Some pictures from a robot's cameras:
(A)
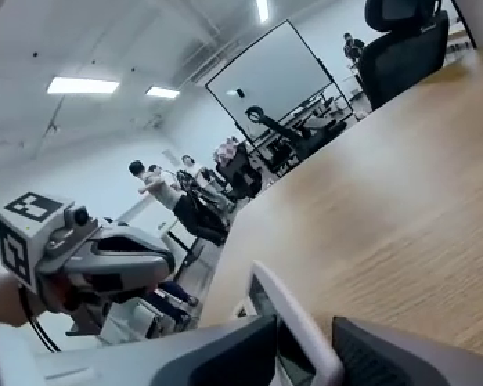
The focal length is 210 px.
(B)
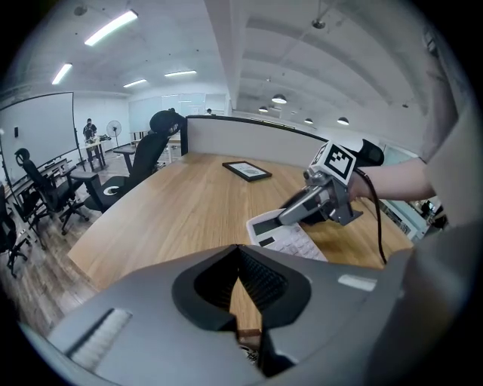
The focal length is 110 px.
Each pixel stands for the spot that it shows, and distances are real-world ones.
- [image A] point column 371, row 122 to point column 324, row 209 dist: 266 mm
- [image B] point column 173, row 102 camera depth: 3904 mm
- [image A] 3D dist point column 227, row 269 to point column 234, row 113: 2499 mm
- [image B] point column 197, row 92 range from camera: 3865 mm
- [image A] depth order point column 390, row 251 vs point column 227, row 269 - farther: point column 227, row 269
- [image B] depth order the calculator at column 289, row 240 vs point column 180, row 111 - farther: point column 180, row 111
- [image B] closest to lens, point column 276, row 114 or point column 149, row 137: point column 149, row 137
